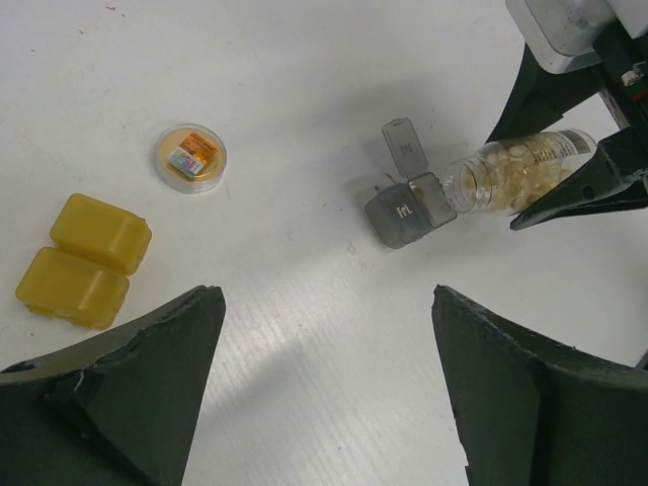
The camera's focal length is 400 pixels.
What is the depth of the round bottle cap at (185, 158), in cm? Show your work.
True span ≈ 3.9 cm
Opposite edges: (155, 158), (226, 158)
Span in the image = 226 - 155 = 71 px
Depth = focal length · true span / span in the image = 400 · 3.9 / 71 = 22.0 cm
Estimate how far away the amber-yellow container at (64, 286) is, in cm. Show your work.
True span ≈ 2.7 cm
Opposite edges: (62, 317), (82, 259)
Span in the image = √((82 - 62)² + (317 - 259)²) = 61 px
Depth = focal length · true span / span in the image = 400 · 2.7 / 61 = 17.7 cm
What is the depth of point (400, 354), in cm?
25.4
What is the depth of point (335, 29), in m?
0.320
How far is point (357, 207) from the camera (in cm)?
27.6
